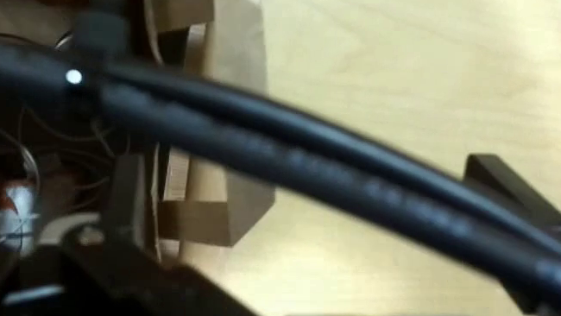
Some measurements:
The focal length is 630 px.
What distance separates point (293, 309) from the camera? Report lengths in inches. No need to be exact. Answer: 15 inches
is point (520, 128) more distant from the lens than point (250, 273)
True or false? Answer: true
Give me the depth of point (386, 246). Report lengths in inches. No need to be exact. Answer: 16 inches
At what distance from the camera does point (469, 170) appear? Report lengths in inches. No need to be exact. Answer: 7 inches
How far away from the viewer does point (548, 96) sit? Report lengths in inches. No need to be exact. Answer: 17 inches
